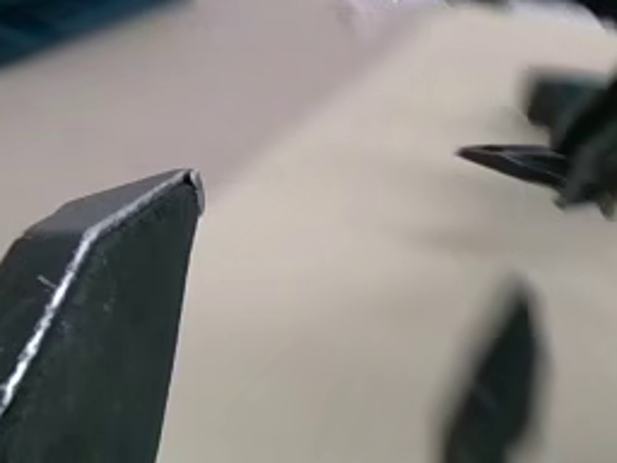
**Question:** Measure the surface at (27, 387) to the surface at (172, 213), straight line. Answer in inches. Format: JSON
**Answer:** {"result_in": 1.2}

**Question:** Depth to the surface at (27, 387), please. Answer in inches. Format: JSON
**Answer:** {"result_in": 2.7}

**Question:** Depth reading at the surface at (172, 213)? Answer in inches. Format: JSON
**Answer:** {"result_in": 3.8}

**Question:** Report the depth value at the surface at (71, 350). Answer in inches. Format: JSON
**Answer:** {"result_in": 2.9}

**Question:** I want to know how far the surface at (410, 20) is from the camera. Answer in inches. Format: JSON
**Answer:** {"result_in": 29.4}

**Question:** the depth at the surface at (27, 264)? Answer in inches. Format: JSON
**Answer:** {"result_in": 3.1}

